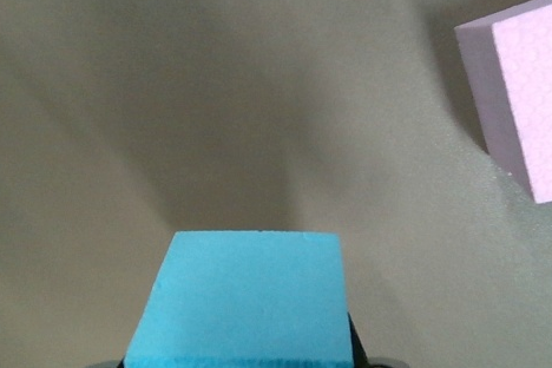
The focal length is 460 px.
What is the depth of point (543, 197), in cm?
14.6
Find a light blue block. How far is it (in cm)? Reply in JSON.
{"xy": [238, 359], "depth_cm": 11.0}
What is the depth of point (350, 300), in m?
0.24
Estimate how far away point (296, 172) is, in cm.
22.4
